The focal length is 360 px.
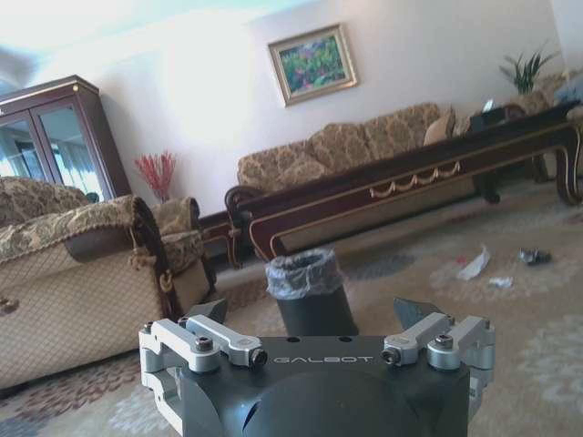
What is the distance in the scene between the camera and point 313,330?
3.466 feet

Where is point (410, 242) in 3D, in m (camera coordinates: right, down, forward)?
(0.687, 0.112, 2.110)

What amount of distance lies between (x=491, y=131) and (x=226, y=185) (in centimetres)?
262.8

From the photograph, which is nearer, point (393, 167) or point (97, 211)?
point (97, 211)

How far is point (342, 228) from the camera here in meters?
2.907

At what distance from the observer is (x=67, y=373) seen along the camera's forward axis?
1602 mm

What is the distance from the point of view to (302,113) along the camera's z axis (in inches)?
147.98

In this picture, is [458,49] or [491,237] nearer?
[491,237]

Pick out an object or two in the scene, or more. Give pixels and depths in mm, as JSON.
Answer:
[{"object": "bin", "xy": [309, 291], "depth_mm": 1030}]

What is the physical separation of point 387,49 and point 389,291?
3179 millimetres

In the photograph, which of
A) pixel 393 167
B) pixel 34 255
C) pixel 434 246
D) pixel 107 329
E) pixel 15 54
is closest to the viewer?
pixel 34 255

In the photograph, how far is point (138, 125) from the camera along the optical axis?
12.163ft

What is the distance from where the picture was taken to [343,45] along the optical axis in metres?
3.709

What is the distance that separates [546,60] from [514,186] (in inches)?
66.10

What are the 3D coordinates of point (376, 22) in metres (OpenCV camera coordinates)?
(0.866, -2.096, 3.711)

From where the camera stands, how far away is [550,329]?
2.745 feet

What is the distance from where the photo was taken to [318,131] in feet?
12.402

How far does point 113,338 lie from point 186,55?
3.126 m
